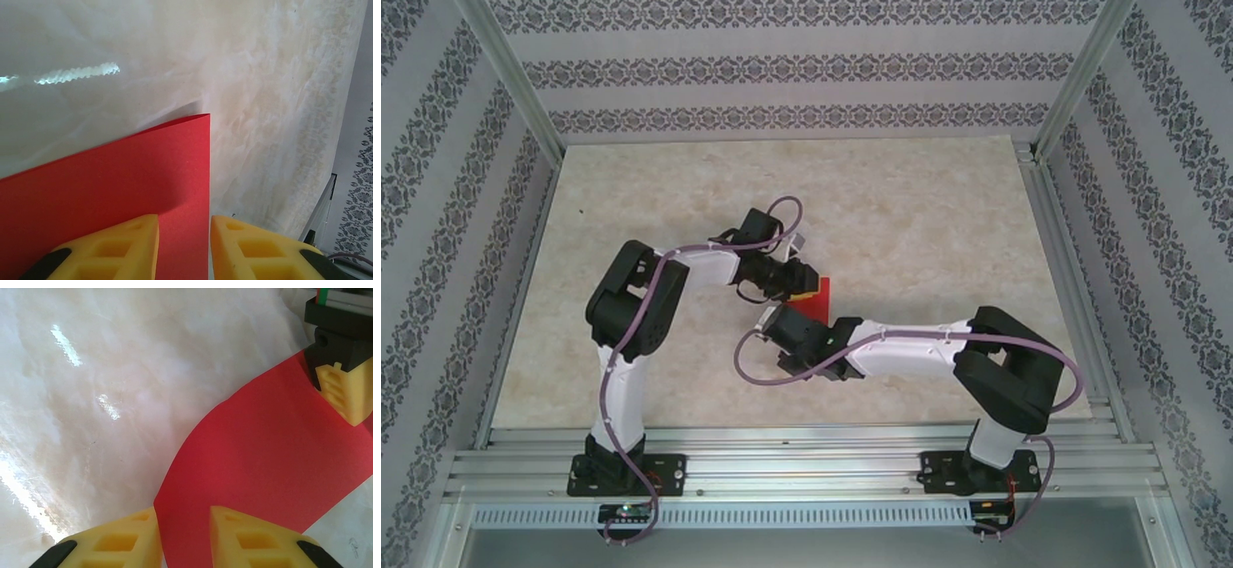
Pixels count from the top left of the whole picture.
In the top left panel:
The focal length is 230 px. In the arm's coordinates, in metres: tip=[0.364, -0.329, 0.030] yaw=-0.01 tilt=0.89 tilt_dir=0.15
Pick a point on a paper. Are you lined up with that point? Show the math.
Paper: at (116, 186)
Spot straight below the gripper: (165, 214)
Gap right in the picture ≈ -0.022 m
Gap up in the picture ≈ 0.023 m
Picture right, in the arm's axes = (cos(yaw), sin(yaw)) = (cos(-0.01), sin(-0.01)) = (1.000, -0.010)
Picture up, in the arm's axes = (-sin(yaw), cos(yaw)) = (0.010, 1.000)
Move = gap right · picture right + gap up · picture up = -0.022 · (1.000, -0.010) + 0.023 · (0.010, 1.000) = (-0.022, 0.023) m
New position = tip + move = (0.364, -0.329) + (-0.022, 0.023) = (0.342, -0.306) m
Length of the move = √((-0.022)² + 0.023²) = 0.032 m
Lined up (within 0.02 m)? 0.032 ≥ 0.02, so no
